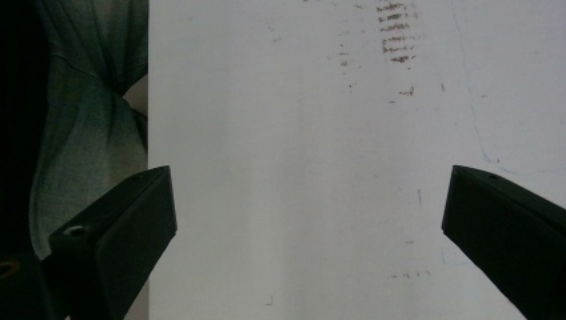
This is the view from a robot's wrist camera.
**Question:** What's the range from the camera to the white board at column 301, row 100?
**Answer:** Approximately 10.5 in

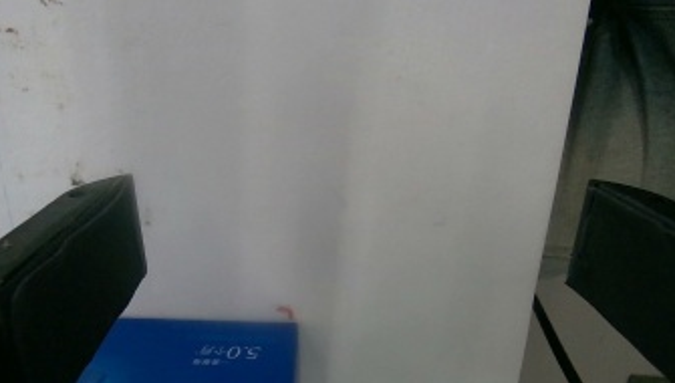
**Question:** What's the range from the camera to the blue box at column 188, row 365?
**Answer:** Approximately 8.5 in

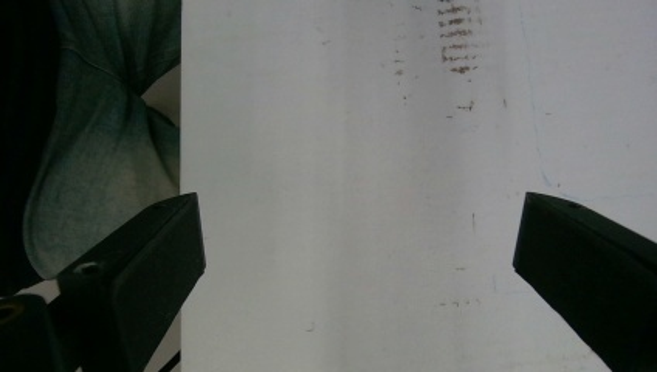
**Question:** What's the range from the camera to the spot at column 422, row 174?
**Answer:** Approximately 11.0 in

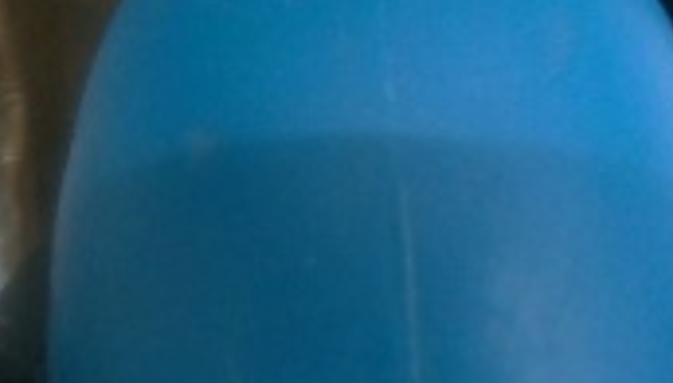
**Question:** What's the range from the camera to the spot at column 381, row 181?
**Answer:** Approximately 2.7 in

